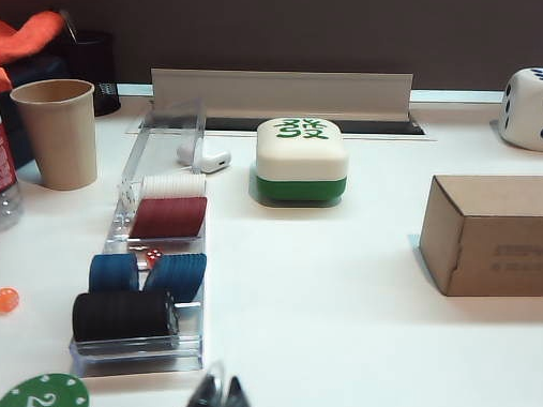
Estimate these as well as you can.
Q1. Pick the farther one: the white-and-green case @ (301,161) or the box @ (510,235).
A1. The white-and-green case

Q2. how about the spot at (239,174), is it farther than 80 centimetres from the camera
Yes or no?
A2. No

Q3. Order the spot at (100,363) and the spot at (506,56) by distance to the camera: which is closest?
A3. The spot at (100,363)

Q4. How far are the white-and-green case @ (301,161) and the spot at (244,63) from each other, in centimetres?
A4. Around 32.1 centimetres

